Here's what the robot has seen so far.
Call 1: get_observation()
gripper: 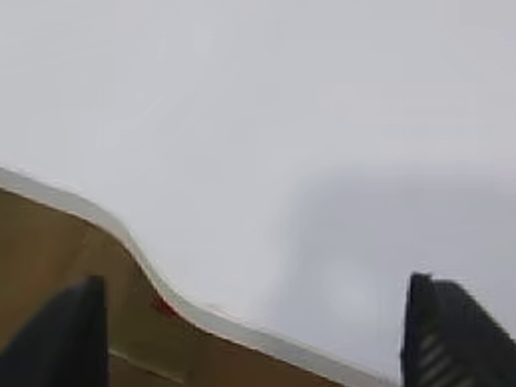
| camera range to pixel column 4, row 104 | 39.7 centimetres |
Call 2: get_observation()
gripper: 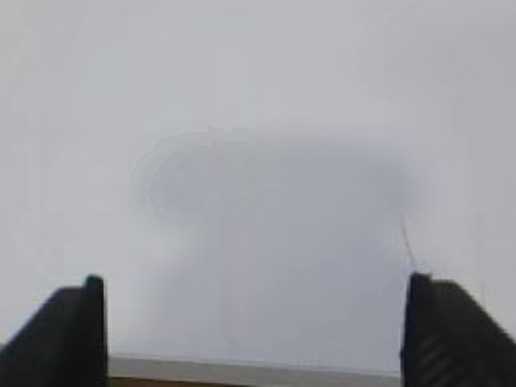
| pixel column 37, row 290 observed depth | 35.4 centimetres |
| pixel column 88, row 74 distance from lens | 40.6 centimetres |
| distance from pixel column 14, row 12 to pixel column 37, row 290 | 13.7 centimetres |
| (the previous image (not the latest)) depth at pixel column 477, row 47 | 41.6 centimetres |
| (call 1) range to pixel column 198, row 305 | 35.1 centimetres |
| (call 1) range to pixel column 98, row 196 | 37.4 centimetres |
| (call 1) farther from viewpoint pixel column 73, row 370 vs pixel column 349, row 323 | pixel column 349, row 323 |
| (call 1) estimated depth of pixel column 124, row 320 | 126.5 centimetres |
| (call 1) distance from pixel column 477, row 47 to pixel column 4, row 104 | 20.0 centimetres |
